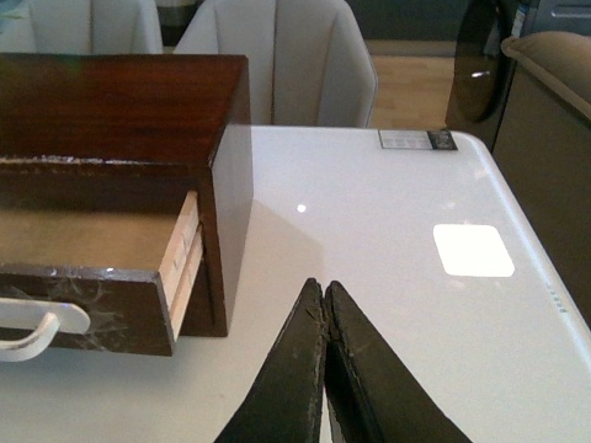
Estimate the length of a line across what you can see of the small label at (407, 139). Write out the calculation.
Real size ≈ 13.3 cm
Endpoints: (379, 139), (452, 139)
Size in pixels = 452 - 379 = 73 px
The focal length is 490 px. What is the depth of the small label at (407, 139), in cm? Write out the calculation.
Distance from the camera = focal length · real size / size in pixels = 490 · 13.3 / 73 = 89.3 cm
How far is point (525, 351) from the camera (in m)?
0.516
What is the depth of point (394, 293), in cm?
57.8
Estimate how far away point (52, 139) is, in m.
0.414
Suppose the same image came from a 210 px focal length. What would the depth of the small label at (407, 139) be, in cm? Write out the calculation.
Distance from the camera = focal length · real size / size in pixels = 210 · 13.3 / 73 = 38.3 cm
